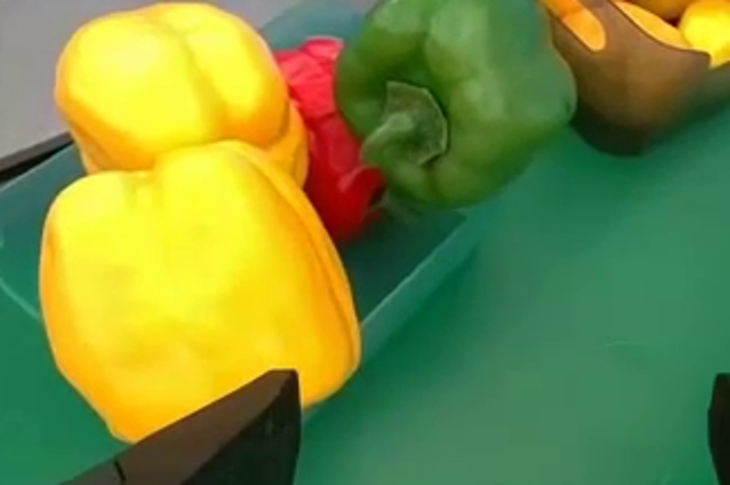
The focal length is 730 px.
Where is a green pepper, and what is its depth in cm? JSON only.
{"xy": [452, 84], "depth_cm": 22.5}
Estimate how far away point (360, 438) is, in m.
0.290
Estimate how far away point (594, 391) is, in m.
0.318
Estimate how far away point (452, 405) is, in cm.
30.4
